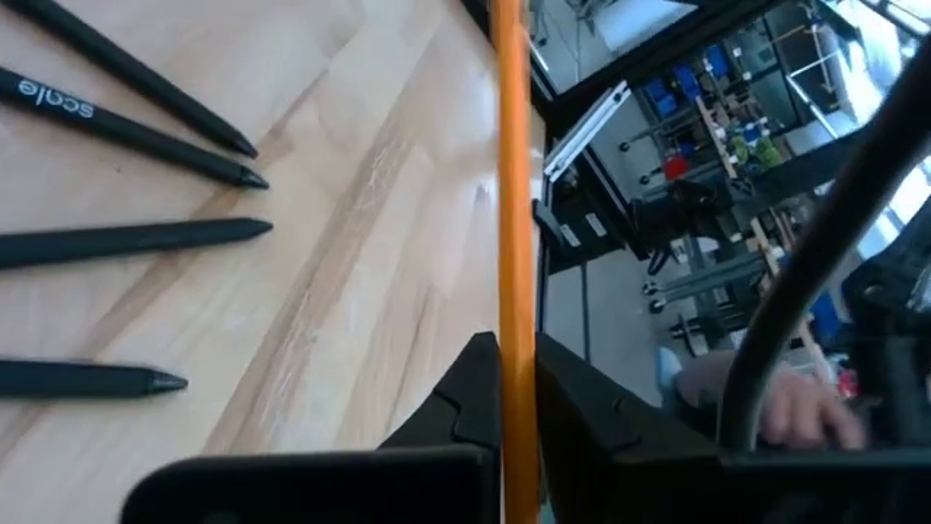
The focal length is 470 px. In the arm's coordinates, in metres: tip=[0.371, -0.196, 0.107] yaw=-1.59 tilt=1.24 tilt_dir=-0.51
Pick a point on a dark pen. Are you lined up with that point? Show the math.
Dark pen: pixel (26, 93)
Spot straight below the gripper: (240, 435)
Offset right in the image ≈ -0.100 m
Offset up in the image ≈ 0.078 m
Image right, in the arm's axes = (cos(yaw), sin(yaw)) = (cos(-1.59), sin(-1.59)) = (-0.019, -1.000)
Image up, in the arm's axes = (-sin(yaw), cos(yaw)) = (1.000, -0.019)
Move = offset right × image right + offset up × image up = -0.100 × (-0.019, -1.000) + 0.078 × (1.000, -0.019) = (0.080, 0.099) m
Target = tip + move = (0.371, -0.196) + (0.080, 0.099) = (0.451, -0.097) m
Distance to move = √(0.080² + 0.099²) = 0.127 m
Lined up (within 0.02 m)? 0.127 ≥ 0.02, so no
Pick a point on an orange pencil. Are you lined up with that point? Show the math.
Orange pencil: pixel (515, 230)
Spot straight below the gripper: (240, 435)
Offset right in the image ≈ -0.021 m (as if seen from straight overhead; perspective puts the point's pixel right of the landing spot)
Offset up in the image ≈ 0.014 m
Image right, in the arm's axes = (cos(yaw), sin(yaw)) = (cos(-1.59), sin(-1.59)) = (-0.019, -1.000)
Image up, in the arm's axes = (-sin(yaw), cos(yaw)) = (1.000, -0.019)
Move = offset right × image right + offset up × image up = -0.021 × (-0.019, -1.000) + 0.014 × (1.000, -0.019) = (0.014, 0.021) m
Target = tip + move = (0.371, -0.196) + (0.014, 0.021) = (0.385, -0.175) m
Distance to move = √(0.014² + 0.021²) = 0.025 m
Lined up (within 0.02 m)? 0.025 ≥ 0.02, so no
